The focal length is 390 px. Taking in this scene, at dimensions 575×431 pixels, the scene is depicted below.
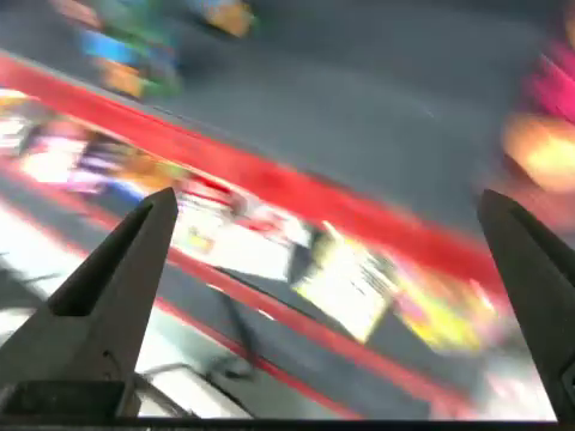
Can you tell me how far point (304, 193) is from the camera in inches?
12.83

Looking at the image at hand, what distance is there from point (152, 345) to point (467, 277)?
113.1 centimetres

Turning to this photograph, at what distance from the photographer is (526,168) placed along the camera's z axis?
22.8cm

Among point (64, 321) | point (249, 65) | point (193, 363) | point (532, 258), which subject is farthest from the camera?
point (193, 363)

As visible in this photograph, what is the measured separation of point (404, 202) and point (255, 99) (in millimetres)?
167

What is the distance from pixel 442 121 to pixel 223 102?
0.641 feet

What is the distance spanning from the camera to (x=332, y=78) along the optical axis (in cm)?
37.2

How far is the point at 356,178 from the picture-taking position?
0.305 metres

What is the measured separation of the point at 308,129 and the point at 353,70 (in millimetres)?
90

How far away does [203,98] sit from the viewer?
1.211 feet

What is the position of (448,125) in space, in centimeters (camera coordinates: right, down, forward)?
(13.6, -7.6, 32.9)

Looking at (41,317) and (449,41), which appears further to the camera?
(449,41)

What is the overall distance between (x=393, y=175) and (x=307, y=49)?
0.583ft

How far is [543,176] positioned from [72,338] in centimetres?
24.8

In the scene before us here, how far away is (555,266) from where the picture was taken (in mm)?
90

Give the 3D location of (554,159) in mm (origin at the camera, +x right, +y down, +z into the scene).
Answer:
(149, -31, 216)

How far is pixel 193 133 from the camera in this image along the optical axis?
0.354 m

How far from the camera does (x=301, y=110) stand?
35.0 centimetres

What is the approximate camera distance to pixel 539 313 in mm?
94

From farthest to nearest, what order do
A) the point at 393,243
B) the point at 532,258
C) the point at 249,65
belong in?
the point at 249,65 → the point at 393,243 → the point at 532,258

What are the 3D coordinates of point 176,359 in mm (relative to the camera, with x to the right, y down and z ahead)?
(-333, 434, 1183)

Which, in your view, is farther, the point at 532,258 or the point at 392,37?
the point at 392,37
